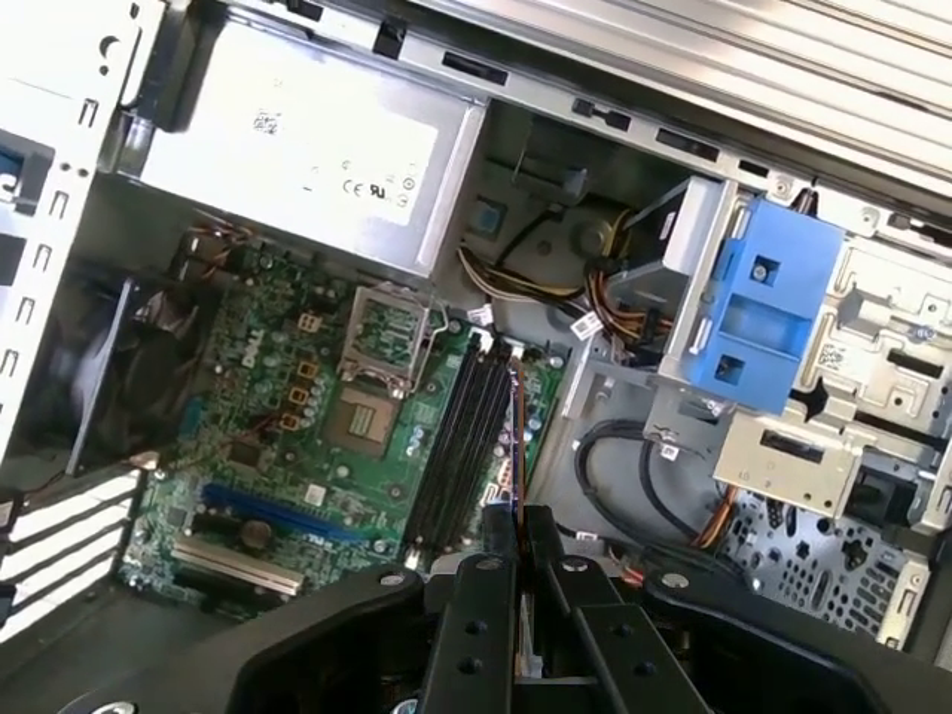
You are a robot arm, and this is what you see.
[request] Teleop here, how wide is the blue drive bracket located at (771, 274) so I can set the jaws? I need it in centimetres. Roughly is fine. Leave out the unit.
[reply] 5
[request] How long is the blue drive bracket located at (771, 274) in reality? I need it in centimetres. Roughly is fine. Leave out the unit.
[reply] 8
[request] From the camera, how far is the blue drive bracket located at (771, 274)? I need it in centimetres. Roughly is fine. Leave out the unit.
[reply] 24
